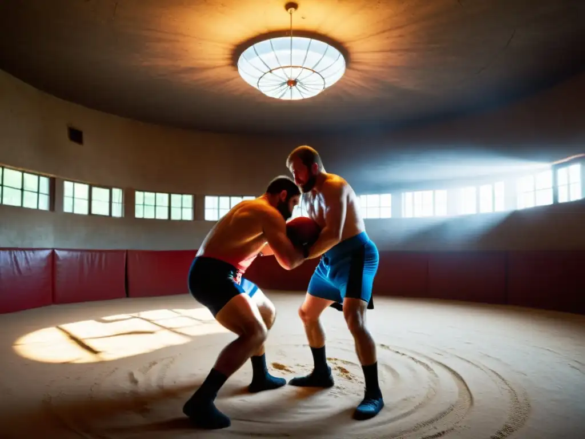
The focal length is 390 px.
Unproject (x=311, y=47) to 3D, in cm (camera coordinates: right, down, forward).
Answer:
(23, -204, 458)

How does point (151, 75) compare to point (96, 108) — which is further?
point (96, 108)

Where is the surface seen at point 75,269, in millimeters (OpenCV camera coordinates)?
(-3635, 838, 6457)

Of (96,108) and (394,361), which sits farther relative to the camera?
(96,108)

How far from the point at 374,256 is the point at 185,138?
715 cm

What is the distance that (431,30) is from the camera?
4582 mm

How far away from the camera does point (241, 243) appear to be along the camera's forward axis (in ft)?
7.26

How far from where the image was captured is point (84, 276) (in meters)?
6.57

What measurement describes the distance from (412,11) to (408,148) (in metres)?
4.13

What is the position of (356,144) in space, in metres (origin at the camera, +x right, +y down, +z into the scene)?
(1.42, -1.66, 8.58)

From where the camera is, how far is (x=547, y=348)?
347 cm

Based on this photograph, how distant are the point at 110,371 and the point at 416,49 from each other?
16.3ft

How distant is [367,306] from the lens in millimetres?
2395

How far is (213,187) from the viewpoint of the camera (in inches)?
346

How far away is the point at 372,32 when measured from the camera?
4625 mm

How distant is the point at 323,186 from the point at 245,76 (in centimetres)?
317

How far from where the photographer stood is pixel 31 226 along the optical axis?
639 cm

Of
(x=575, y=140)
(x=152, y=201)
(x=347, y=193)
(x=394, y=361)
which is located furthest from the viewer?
(x=152, y=201)

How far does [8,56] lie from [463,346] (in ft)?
22.5

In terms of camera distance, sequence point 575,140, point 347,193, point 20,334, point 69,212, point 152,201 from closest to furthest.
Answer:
point 347,193 < point 20,334 < point 575,140 < point 69,212 < point 152,201

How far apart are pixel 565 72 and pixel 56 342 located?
24.7 feet

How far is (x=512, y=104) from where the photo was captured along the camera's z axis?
6836mm

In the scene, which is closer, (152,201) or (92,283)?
(92,283)
